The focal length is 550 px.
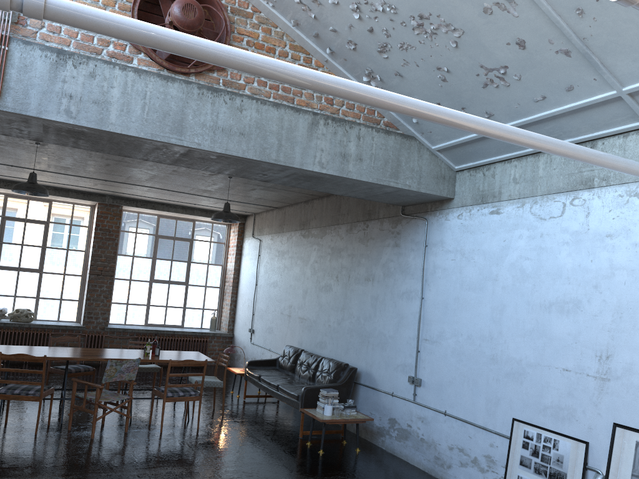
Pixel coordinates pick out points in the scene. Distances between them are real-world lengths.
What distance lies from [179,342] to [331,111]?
882 centimetres

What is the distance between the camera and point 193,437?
7.44 m

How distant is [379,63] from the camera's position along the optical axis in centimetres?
588

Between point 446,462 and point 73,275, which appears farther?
point 73,275

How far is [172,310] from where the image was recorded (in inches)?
565

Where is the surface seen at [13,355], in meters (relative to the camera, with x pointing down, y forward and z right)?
(1.46, 6.96, -3.85)

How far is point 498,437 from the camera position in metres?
5.88

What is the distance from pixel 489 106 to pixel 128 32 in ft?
13.9

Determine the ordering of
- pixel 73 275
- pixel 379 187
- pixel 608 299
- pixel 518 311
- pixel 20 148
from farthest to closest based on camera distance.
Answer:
1. pixel 73 275
2. pixel 20 148
3. pixel 379 187
4. pixel 518 311
5. pixel 608 299

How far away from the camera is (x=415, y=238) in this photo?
7.66 meters

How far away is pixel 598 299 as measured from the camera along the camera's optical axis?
5.03 metres

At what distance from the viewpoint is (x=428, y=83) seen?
5.77 metres

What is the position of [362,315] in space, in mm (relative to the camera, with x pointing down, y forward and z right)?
(1185, 8651, 678)

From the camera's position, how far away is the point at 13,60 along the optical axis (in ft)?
16.0

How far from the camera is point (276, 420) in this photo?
8.80 m

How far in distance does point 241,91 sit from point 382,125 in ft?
5.89

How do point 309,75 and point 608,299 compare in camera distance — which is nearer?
point 309,75

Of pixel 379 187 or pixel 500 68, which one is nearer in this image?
pixel 500 68

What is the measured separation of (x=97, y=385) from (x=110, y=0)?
4.57 m

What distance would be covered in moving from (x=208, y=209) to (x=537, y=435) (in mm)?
10146

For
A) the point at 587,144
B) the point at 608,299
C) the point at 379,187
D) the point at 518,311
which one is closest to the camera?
the point at 608,299

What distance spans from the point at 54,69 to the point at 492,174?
15.5 ft

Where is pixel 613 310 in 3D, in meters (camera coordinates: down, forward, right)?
(0.63, 4.89, 2.59)
